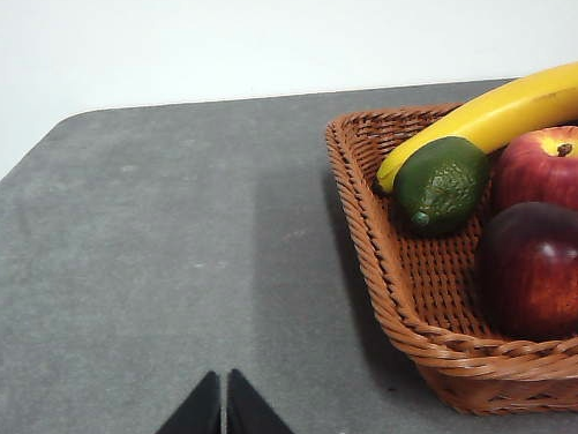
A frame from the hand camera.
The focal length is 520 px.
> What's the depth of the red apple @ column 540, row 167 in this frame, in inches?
11.8 inches.
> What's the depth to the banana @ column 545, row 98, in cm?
36.8 centimeters.
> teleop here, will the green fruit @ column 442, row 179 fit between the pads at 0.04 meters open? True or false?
False.
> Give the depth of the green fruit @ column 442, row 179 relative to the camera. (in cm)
33.1 centimeters.
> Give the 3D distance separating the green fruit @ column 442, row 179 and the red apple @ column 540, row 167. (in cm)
5.3 centimeters.
